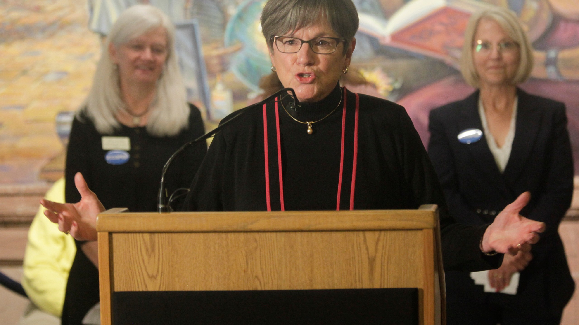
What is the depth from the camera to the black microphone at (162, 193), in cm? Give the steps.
Edges: (156, 203), (293, 88)
Actual span across the line of sight: about 41.7 cm
Span in the image = sqrt((293 - 156)^2 + (203 - 88)^2) = 179 px
Focal length: about 2240 px
Depth = focal length * actual span / span in the image = 2240 * 41.7 / 179 = 521.8 cm
